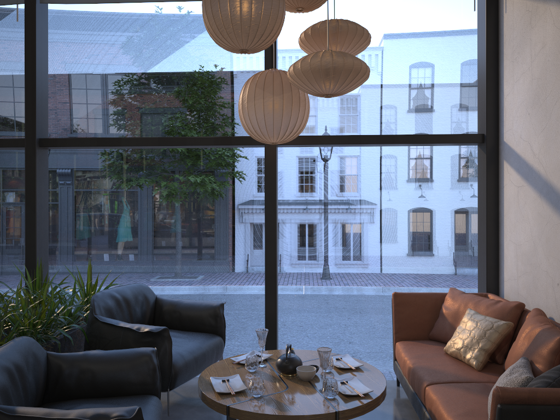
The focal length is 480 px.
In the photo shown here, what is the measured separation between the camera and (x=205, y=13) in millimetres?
2628

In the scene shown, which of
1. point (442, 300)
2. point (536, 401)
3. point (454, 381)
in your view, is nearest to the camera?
point (536, 401)

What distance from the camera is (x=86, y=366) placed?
273cm

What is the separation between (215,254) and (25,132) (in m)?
1.93

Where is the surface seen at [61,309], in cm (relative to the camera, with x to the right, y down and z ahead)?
(-167, 76, 371)

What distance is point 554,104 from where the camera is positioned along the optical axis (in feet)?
10.1

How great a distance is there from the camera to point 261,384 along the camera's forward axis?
2.54m

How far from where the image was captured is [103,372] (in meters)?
2.73

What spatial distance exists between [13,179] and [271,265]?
247 cm

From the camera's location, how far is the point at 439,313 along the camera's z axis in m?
3.83

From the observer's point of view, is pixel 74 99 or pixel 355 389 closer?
pixel 355 389

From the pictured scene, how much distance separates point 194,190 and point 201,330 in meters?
1.22

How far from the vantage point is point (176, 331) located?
3.80 meters

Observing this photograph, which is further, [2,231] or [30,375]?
[2,231]

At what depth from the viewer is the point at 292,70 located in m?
2.66

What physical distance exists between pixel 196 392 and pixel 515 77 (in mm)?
3407

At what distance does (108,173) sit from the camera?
4333 millimetres

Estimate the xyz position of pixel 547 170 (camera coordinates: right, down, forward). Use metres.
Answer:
(1.74, -0.26, 3.16)

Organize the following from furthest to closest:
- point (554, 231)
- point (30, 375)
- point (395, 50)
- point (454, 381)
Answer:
point (395, 50) > point (554, 231) > point (454, 381) > point (30, 375)

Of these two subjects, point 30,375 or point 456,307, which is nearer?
point 30,375

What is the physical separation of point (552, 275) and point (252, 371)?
2.00m

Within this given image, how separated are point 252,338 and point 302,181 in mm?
1447

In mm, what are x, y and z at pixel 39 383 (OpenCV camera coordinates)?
(-1283, 924, 2588)
